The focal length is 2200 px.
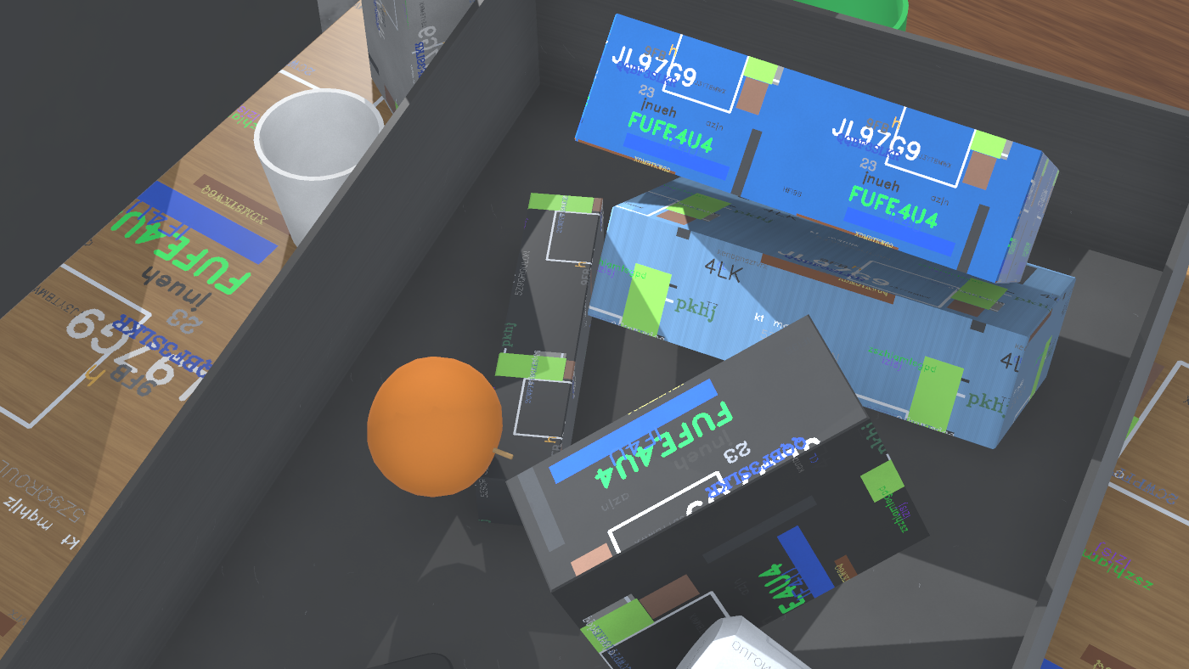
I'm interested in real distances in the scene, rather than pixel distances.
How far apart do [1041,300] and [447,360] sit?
0.296 m

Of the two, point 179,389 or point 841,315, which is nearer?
point 841,315

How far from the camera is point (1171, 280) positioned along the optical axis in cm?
108.4

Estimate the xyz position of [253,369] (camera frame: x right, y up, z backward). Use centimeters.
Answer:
(-16.7, -1.7, -107.5)

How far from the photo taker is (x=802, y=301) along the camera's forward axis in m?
1.055

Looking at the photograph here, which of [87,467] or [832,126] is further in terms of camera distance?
[87,467]

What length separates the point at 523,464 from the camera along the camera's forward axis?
109.8 cm

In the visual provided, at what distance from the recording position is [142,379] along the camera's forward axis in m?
1.191

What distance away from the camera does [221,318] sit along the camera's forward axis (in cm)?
121.8

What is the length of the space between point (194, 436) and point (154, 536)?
0.050 metres

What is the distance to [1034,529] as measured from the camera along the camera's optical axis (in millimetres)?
1114

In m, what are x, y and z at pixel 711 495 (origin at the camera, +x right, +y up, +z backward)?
(0.050, -0.069, -0.939)

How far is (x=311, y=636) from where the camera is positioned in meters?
1.081

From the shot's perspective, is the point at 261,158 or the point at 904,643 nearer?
the point at 904,643

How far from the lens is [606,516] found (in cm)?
95.4

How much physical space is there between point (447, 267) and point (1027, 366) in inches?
13.60

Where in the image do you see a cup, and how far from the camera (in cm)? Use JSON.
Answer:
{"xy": [313, 149], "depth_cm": 124.9}

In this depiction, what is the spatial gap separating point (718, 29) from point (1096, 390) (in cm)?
28.9
